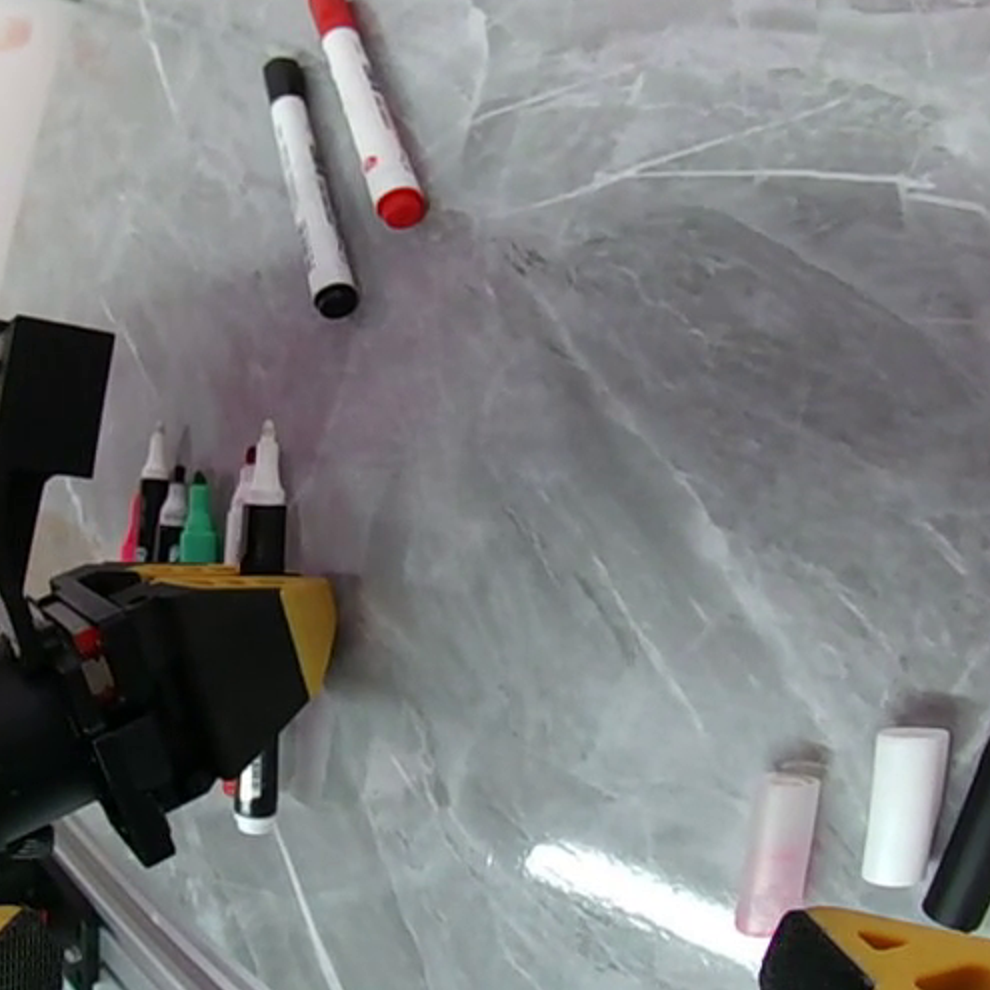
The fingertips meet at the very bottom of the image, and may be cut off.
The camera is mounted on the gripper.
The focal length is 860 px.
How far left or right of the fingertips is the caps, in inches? right by 4.3
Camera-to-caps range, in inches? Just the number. 4.9
